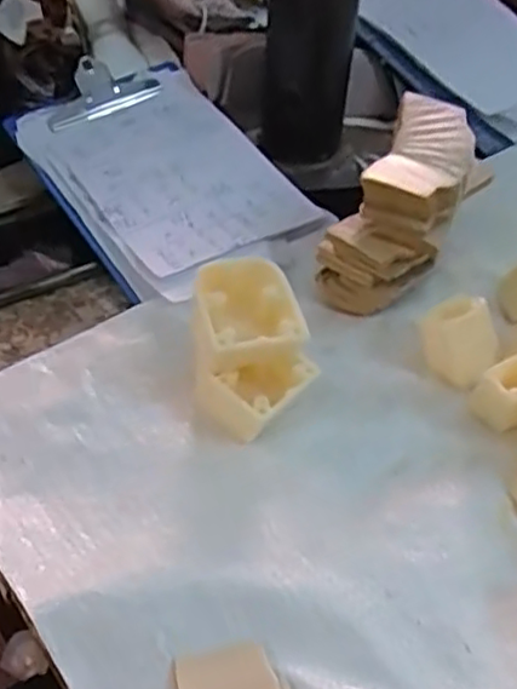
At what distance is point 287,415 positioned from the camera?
0.413 meters

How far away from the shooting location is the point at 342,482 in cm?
38.1

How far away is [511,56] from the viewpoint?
0.686 meters

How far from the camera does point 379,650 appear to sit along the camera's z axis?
31.3 cm

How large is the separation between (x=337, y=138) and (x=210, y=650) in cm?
45.7

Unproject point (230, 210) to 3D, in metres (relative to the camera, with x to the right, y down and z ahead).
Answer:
(-0.020, -0.091, 0.522)

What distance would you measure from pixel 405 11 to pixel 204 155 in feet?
0.902

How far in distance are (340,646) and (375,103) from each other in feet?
1.738

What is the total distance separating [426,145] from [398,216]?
0.207 ft

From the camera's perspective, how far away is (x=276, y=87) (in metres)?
0.609

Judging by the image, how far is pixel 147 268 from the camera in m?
0.474

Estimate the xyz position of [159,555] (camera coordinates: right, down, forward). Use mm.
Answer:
(-44, 93, 324)

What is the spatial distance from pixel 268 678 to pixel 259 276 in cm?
19.5

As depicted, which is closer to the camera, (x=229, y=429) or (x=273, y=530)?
(x=273, y=530)

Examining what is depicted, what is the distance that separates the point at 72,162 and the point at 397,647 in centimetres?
38.7

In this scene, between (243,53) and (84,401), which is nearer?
(84,401)

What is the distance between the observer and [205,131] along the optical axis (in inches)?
22.81

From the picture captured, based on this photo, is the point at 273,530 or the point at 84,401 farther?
the point at 84,401

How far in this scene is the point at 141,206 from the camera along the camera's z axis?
50.8 centimetres

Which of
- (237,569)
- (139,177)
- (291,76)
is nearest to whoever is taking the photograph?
(237,569)

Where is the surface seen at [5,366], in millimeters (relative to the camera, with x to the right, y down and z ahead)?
(-147, 13, 423)

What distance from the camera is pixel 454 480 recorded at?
15.35 inches

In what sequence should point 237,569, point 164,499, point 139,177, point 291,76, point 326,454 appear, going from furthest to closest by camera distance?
1. point 291,76
2. point 139,177
3. point 326,454
4. point 164,499
5. point 237,569
